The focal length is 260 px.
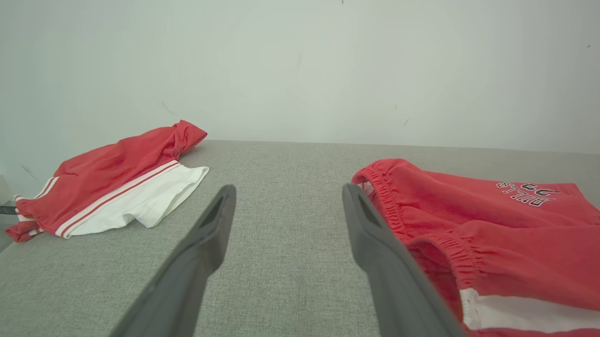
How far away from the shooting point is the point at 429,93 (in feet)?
2.05

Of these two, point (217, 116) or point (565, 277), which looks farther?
point (217, 116)

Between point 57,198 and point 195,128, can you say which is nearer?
point 57,198

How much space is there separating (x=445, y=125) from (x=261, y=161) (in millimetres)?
496

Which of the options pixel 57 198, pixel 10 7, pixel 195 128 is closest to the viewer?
pixel 57 198

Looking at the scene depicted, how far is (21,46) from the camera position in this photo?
0.55m

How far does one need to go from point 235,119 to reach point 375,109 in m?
0.34

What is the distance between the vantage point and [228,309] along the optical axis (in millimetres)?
192

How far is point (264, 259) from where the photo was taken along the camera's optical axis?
23.1 cm

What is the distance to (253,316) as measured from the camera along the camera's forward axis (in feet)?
0.62

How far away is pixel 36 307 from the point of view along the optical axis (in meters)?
0.18

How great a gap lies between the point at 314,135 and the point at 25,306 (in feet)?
1.89

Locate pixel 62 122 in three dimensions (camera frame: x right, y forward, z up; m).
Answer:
(-0.606, 0.624, 0.121)

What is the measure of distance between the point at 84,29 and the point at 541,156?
0.94 meters

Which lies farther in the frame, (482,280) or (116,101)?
(116,101)

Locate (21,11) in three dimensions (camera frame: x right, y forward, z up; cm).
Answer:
(-61.2, 52.4, 35.1)

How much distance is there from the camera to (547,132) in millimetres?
667

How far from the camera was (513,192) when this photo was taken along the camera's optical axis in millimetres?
327

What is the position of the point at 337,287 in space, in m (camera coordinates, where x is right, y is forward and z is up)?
(0.031, 0.211, -0.099)

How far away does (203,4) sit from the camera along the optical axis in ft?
1.77

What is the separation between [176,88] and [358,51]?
41.7 cm

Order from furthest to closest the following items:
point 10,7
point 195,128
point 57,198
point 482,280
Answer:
point 10,7
point 195,128
point 57,198
point 482,280

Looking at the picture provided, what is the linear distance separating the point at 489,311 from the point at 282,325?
14.0 cm
